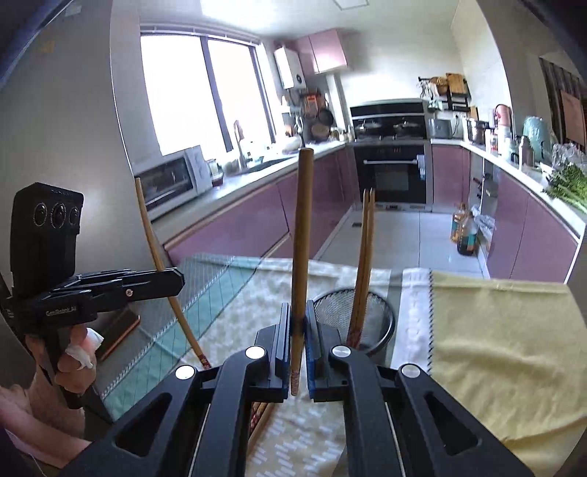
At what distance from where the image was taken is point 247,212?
3.328ft

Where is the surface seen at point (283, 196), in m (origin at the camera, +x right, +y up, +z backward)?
(-0.067, 0.328, -1.263)

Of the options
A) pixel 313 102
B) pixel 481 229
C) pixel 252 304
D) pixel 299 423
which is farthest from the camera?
pixel 313 102

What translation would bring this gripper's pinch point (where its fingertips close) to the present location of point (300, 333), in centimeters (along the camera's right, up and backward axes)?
(0.2, -0.4, 2.0)

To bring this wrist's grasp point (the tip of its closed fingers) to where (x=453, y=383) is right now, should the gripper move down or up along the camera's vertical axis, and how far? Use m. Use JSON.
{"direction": "down", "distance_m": 0.112}

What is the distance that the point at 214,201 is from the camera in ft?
2.743

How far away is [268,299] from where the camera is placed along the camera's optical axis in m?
0.390

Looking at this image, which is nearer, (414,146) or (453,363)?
(453,363)

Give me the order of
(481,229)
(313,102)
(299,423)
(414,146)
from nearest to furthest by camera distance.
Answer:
(299,423) → (481,229) → (414,146) → (313,102)

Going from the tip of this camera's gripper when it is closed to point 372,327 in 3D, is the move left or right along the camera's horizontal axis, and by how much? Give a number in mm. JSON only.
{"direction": "right", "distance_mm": 76}

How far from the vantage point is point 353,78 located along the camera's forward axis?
207.8cm

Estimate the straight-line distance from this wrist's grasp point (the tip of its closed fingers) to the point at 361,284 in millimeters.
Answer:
104

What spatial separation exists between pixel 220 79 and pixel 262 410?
88.52 inches

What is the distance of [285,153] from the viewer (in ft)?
6.516

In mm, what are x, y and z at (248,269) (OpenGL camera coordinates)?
(-103, -33, -488)

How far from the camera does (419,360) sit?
0.728 ft

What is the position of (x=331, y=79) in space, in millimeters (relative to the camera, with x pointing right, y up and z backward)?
(456, 2168, -2144)

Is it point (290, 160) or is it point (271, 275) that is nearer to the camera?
point (271, 275)

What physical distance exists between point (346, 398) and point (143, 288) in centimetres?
13.8

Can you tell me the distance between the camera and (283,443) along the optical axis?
17.5 centimetres

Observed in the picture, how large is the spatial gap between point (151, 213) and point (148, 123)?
2.250 feet

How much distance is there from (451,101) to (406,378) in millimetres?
2966

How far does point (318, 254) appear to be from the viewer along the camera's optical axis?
70.61 inches

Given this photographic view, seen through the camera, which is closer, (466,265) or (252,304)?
(252,304)

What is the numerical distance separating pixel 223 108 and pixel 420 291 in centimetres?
200.2

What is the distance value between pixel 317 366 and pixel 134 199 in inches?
24.48

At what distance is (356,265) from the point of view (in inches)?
65.38
